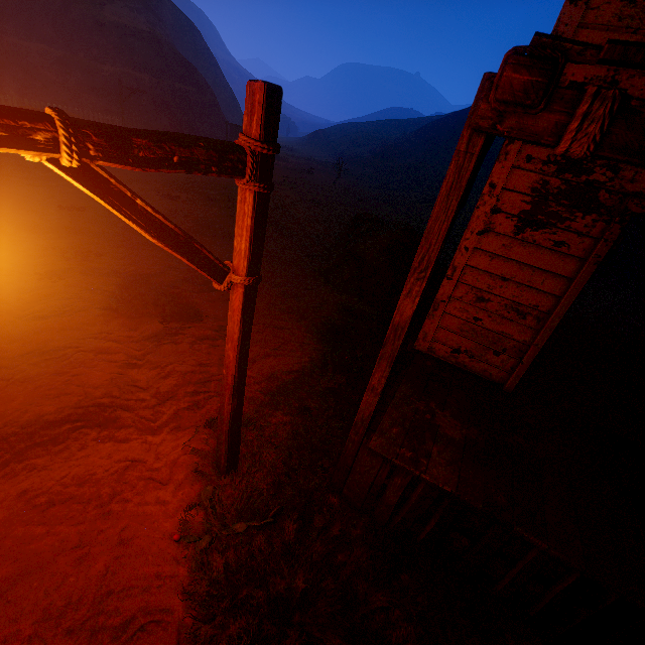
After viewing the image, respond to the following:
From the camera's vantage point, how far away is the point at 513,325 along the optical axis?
378 centimetres

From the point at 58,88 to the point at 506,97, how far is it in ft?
97.9

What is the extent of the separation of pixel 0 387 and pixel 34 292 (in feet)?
7.54

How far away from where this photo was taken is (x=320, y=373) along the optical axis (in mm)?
5137

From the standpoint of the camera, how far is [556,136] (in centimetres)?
148

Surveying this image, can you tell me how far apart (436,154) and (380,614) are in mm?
41601

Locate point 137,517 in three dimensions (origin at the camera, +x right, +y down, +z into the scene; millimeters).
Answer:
(-1658, 1748, 2891)

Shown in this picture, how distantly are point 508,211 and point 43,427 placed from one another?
17.7ft

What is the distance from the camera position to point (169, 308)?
564cm

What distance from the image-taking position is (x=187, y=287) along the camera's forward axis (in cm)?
654

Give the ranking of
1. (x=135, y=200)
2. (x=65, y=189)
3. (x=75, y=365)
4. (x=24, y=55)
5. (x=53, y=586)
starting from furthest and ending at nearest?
1. (x=24, y=55)
2. (x=65, y=189)
3. (x=75, y=365)
4. (x=53, y=586)
5. (x=135, y=200)

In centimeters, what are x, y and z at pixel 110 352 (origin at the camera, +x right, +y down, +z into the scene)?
(-301, 42, 457)

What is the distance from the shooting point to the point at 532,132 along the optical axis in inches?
59.8

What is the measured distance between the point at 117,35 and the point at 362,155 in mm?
24779

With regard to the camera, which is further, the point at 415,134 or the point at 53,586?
the point at 415,134

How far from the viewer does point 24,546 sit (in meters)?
2.55

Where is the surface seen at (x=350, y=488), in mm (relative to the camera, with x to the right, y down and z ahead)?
(284, 1698, 3303)

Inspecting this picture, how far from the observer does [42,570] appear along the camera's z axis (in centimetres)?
245

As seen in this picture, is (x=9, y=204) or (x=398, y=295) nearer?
(x=398, y=295)

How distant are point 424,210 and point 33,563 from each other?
20.3 meters

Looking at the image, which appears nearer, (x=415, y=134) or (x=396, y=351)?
(x=396, y=351)

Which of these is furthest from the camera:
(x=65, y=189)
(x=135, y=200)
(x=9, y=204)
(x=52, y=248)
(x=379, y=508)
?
(x=65, y=189)

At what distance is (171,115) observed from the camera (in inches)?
984
